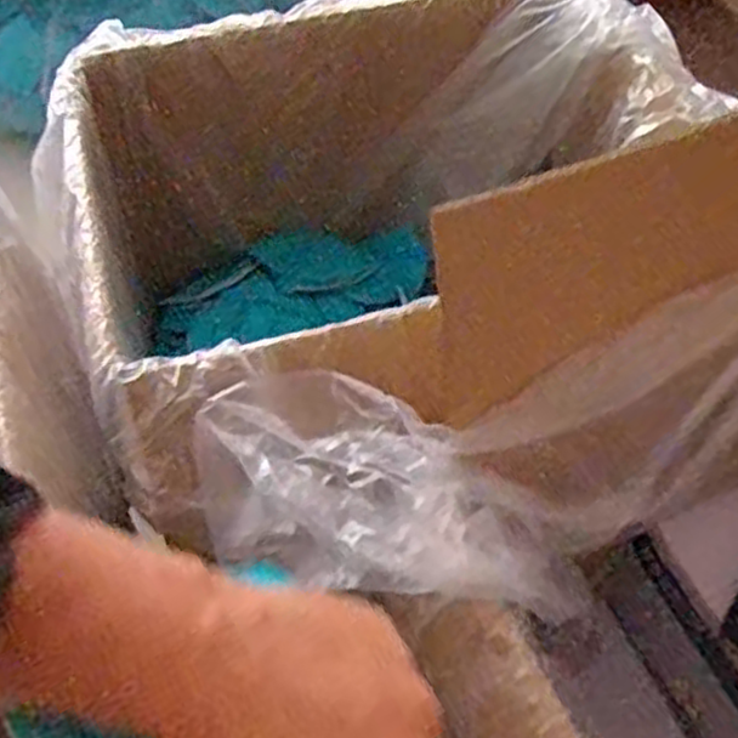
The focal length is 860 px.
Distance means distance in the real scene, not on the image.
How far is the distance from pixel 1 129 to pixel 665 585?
1441 mm

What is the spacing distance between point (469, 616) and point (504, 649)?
0.03 meters

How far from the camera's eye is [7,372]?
0.62 m

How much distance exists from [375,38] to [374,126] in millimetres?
118

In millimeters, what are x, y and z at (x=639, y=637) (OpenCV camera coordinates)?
(207, 200, 720)

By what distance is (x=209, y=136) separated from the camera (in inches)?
38.03

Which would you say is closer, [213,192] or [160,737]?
[160,737]

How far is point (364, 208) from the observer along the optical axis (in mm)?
1063

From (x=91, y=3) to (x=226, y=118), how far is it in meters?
0.76

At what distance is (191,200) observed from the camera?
101.1 centimetres

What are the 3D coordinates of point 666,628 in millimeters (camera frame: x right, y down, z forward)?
(229, 193, 719)

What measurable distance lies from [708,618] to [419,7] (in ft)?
2.13

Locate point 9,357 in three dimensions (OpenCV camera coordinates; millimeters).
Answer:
(-265, -11, 632)

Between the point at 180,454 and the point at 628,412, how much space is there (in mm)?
302

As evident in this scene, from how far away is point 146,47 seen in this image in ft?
2.81

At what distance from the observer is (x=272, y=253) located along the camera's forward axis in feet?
3.52

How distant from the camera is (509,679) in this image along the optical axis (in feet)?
1.68

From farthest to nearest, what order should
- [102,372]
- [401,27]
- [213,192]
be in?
[213,192]
[401,27]
[102,372]

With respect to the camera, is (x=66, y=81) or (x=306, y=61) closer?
(x=66, y=81)

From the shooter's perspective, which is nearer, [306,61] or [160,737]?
[160,737]

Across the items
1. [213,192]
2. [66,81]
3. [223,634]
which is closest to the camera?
[223,634]

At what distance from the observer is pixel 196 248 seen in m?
1.04

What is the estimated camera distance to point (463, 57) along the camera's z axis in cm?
96.3
